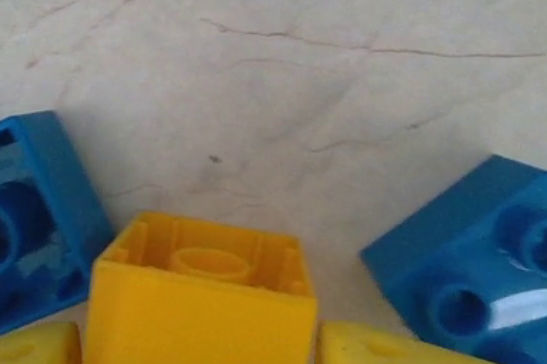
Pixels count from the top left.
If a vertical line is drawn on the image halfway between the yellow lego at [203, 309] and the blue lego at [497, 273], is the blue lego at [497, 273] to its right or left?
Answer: Right.
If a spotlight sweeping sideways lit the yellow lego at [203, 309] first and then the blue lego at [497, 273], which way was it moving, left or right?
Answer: Right.
